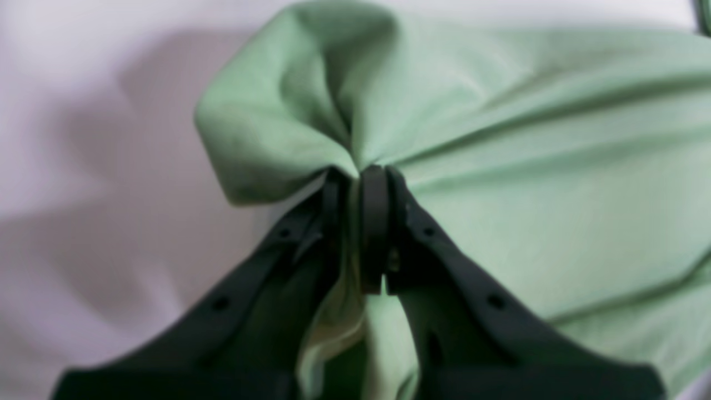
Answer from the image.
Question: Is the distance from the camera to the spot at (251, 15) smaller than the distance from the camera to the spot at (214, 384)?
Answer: No

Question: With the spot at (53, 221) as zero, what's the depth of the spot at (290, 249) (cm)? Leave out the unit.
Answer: -5.0

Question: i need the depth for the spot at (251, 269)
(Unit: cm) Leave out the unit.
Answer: 7.1

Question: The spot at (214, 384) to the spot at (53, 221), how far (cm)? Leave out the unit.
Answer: 14.9

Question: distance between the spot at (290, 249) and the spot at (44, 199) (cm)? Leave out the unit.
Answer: 13.0

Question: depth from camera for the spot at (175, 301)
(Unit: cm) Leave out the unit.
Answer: 14.3

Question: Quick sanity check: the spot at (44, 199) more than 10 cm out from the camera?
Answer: Yes

